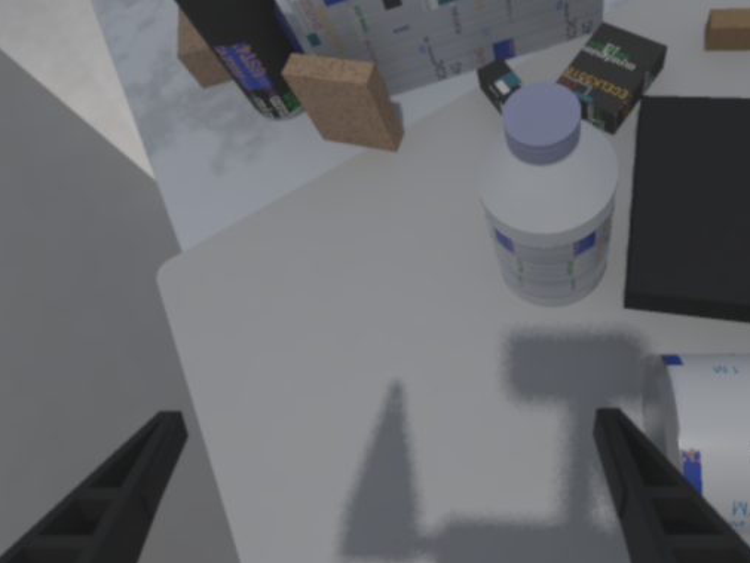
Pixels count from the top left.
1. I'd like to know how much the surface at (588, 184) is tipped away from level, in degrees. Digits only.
57
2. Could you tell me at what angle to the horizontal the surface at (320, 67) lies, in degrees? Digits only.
0
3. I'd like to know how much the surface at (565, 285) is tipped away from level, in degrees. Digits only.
90
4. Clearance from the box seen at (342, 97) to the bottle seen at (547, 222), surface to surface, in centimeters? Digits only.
10
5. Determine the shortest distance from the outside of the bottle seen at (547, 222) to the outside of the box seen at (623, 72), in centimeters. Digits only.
6
